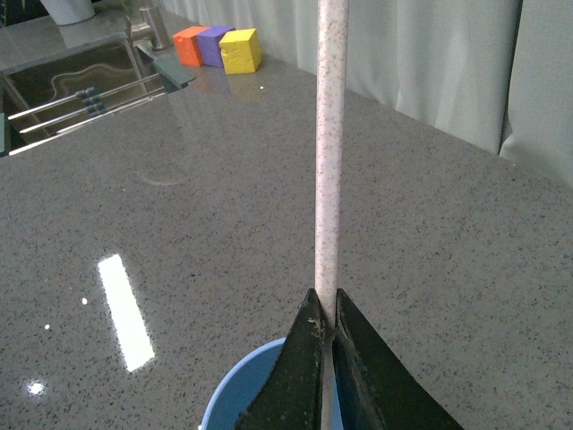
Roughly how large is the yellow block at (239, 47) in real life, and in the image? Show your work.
Physical size ≈ 8.1 cm
Opposite edges: (237, 30), (244, 73)
Size in pixels = √((244 - 237)² + (73 - 30)²) = 44 px
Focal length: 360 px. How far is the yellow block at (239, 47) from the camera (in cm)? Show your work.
Distance = focal length × physical size / size in pixels = 360 × 8.1 / 44 = 66.3 cm
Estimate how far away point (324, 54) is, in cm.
7.3
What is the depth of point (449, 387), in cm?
22.9
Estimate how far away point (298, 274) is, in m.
0.32
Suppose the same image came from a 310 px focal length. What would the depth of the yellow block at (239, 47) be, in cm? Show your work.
Distance = focal length × physical size / size in pixels = 310 × 8.1 / 44 = 57.1 cm
